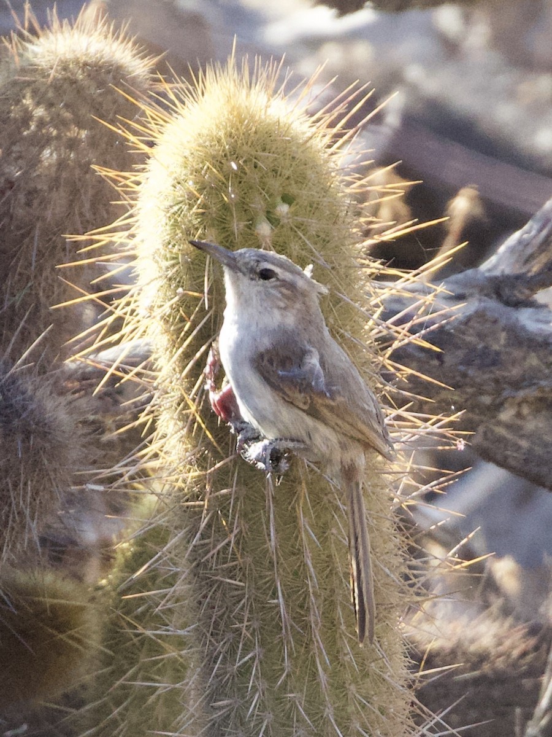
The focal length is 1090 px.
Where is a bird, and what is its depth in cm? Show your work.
Location: (302, 387)
Edges: (243, 249), (372, 641)
Span in the image = sqrt((372 - 243)**2 + (641 - 249)**2) = 413 px
Physical span ~ 13.0 cm
Depth = focal length * physical span / span in the image = 1090 * 13.0 / 413 = 34.3 cm
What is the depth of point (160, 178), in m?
0.35
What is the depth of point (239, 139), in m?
0.35
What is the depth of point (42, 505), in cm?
41.3
